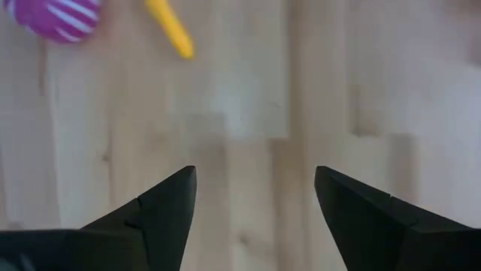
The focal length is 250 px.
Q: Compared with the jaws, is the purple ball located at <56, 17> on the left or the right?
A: Left.
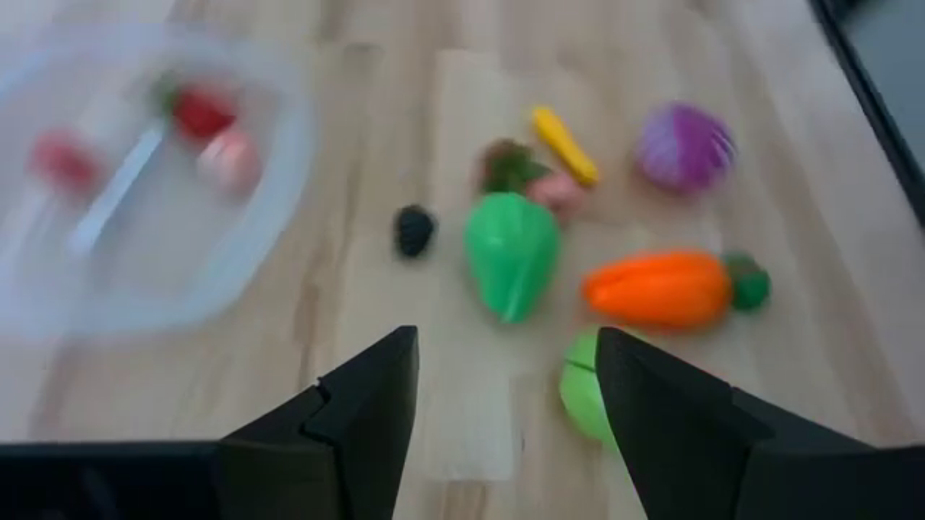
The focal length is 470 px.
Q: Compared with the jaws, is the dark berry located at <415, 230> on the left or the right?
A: Left.
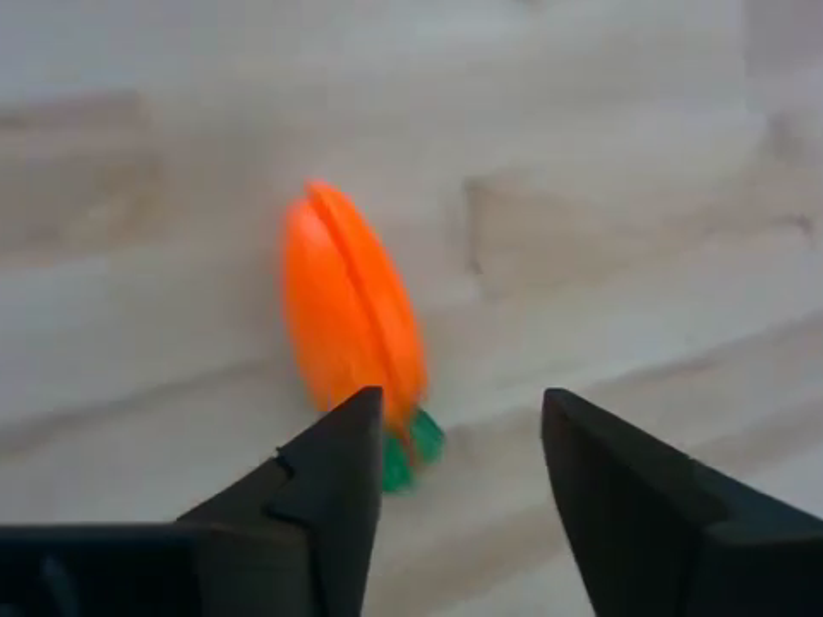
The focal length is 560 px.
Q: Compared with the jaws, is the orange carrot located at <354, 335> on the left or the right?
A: Left.
